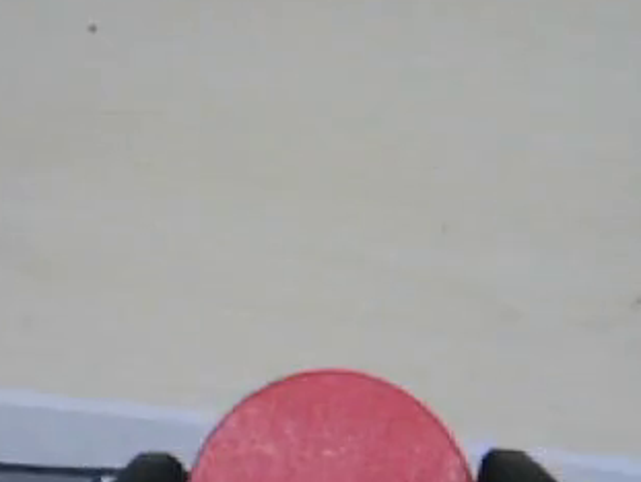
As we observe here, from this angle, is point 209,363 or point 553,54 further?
point 553,54

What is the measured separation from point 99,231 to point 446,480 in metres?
0.188

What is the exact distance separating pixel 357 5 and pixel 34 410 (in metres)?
0.155

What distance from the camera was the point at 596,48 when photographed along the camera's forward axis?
31.2 centimetres

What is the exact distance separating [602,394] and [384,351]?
0.058 meters

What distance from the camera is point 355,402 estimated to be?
0.115m

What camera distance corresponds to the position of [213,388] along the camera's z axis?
0.263 m

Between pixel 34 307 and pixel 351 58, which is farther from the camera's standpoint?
pixel 351 58

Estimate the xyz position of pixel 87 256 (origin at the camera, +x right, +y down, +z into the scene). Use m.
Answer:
(-0.064, 0.004, 0.278)

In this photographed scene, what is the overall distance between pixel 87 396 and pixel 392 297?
85mm

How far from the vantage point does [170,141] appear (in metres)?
0.294

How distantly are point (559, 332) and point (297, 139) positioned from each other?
92 millimetres

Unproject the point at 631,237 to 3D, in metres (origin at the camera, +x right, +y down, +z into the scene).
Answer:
(0.086, -0.001, 0.286)

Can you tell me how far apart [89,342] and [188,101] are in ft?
0.257

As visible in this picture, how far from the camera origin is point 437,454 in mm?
113

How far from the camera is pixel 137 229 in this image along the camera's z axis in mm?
282

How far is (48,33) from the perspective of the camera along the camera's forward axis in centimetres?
30.8

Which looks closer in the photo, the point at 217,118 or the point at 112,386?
the point at 112,386

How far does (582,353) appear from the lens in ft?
0.889

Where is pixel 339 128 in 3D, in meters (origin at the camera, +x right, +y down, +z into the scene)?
(0.005, -0.033, 0.297)

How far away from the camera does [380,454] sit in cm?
11.1
